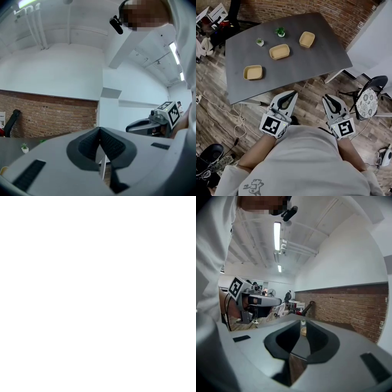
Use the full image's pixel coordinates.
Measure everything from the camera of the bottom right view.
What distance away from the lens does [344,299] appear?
855 millimetres

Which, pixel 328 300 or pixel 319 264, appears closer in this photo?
pixel 328 300

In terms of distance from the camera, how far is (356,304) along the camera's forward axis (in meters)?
0.615

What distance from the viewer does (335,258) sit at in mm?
959

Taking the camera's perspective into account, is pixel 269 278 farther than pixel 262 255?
Yes

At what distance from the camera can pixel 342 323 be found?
70.9cm

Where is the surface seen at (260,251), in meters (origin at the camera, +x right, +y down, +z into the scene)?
(-2.079, -2.427, 2.733)

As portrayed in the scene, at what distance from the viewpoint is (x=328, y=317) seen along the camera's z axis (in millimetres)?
1211

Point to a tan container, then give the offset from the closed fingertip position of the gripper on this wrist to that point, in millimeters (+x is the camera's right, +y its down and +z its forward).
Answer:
[303,330], offset (81, 388, 503)

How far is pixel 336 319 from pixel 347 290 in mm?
666

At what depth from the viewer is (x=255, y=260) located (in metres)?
3.917

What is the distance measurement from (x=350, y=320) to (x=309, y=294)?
6.060ft

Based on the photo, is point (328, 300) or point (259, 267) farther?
point (259, 267)

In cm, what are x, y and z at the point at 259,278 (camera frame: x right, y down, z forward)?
(-305.8, -129.0, 477.4)

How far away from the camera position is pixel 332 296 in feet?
3.902

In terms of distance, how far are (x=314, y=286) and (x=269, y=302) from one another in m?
1.850

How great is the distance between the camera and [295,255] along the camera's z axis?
2746 mm

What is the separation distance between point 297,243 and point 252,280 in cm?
489.4
